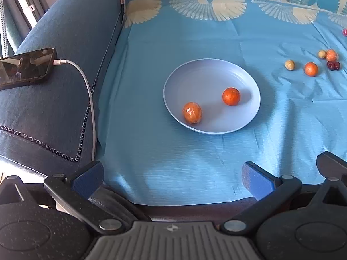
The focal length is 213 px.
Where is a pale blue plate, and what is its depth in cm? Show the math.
Location: (240, 71)
Opposite edges: (162, 96), (260, 96)
Size in pixels = 260 - 162 = 98 px
True size: about 19.8 cm
Distance = focal length * true size / size in pixels = 213 * 19.8 / 98 = 43.0 cm
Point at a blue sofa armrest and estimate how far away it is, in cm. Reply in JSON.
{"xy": [49, 83], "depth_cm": 29.7}
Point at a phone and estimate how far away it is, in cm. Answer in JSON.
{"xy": [18, 69], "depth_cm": 28.8}
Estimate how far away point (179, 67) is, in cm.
45.8
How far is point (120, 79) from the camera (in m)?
0.467
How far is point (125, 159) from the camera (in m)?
0.356
